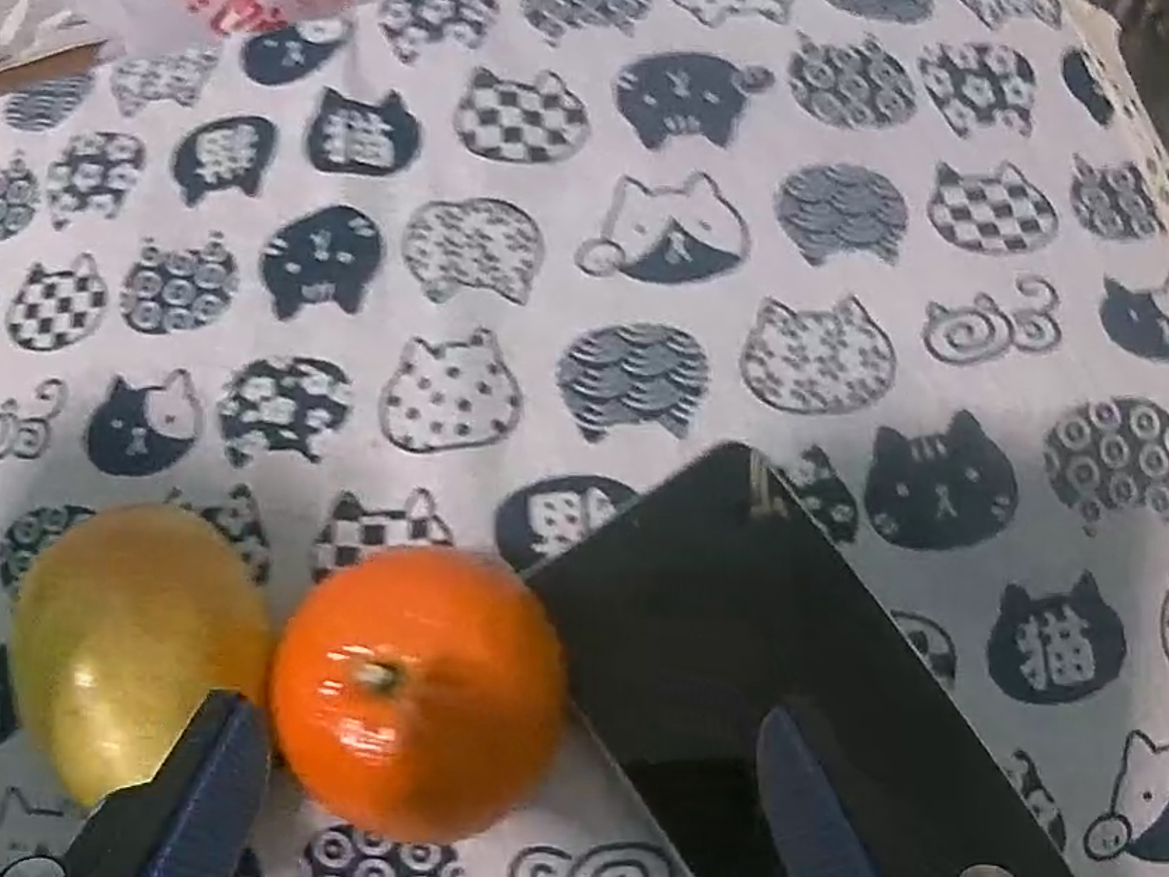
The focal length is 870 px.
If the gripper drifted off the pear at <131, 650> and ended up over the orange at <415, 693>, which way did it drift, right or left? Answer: right
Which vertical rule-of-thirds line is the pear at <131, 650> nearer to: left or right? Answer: left
